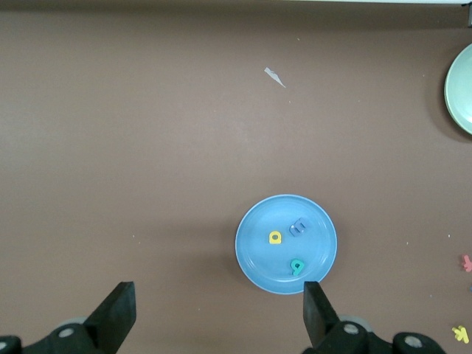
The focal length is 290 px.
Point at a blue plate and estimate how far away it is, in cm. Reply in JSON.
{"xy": [285, 235], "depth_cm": 57.2}
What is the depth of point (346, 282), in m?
0.579
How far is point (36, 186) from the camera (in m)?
0.583
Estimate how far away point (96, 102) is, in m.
0.575
